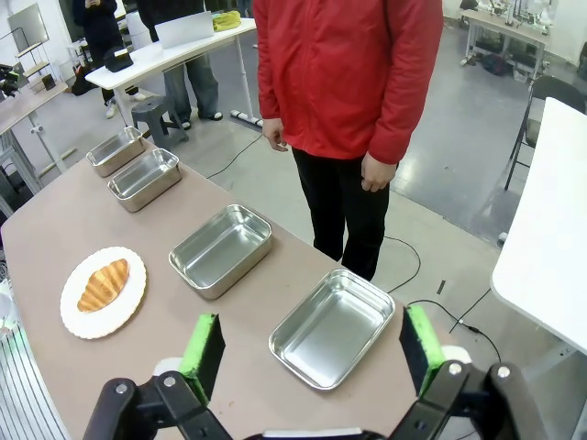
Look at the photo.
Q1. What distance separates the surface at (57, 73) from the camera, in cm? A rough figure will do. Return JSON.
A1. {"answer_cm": 341}

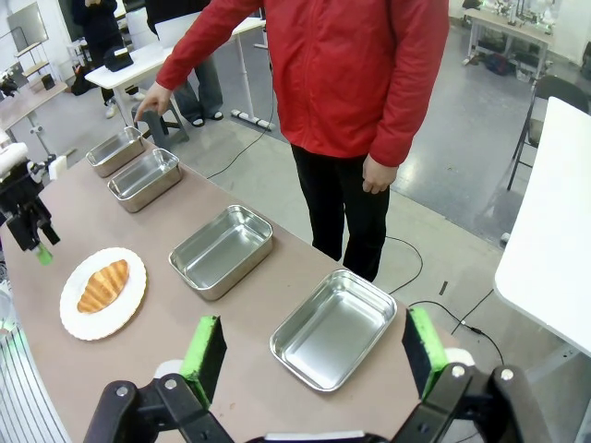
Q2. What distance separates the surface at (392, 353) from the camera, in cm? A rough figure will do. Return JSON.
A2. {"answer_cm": 49}

